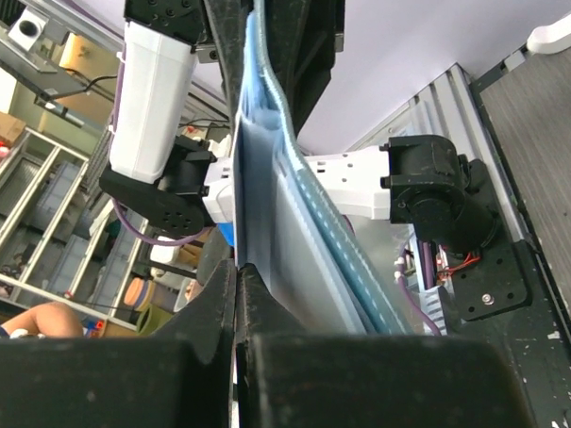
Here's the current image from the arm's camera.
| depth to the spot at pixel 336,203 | 16.9 in. |
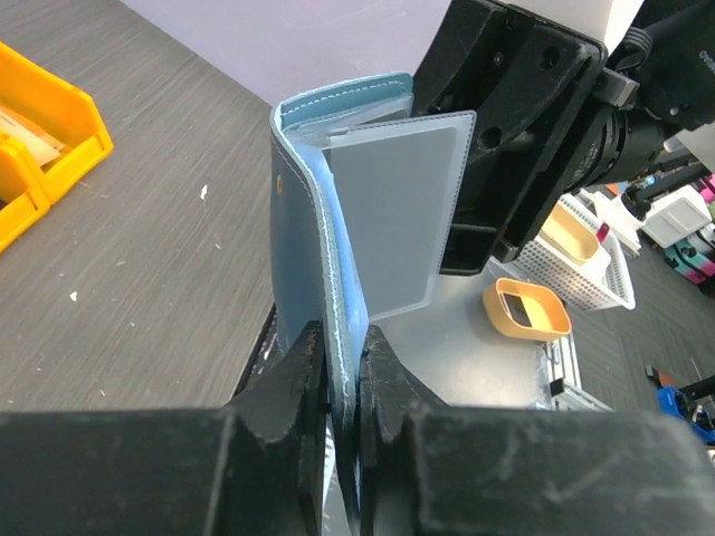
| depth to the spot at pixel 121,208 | 22.4 in. |
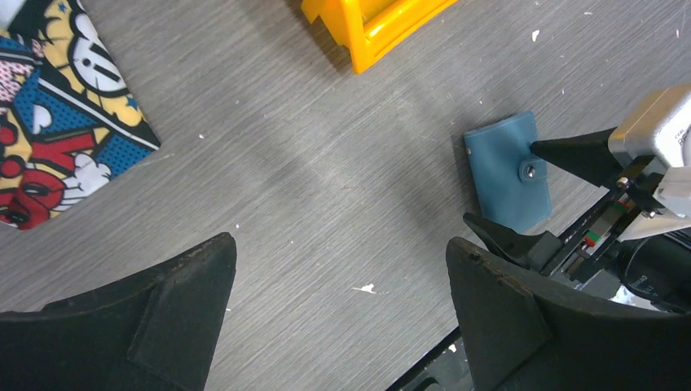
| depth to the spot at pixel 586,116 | 13.9 in. |
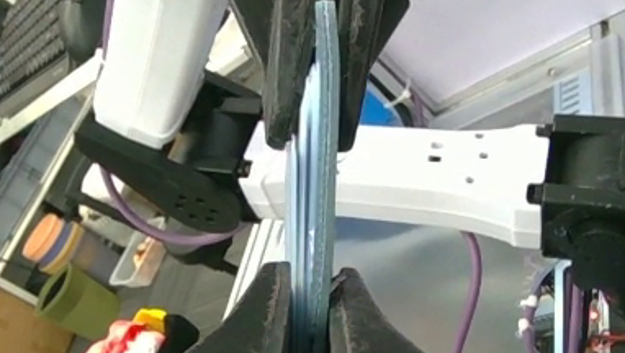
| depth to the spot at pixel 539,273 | 22.0 in. |
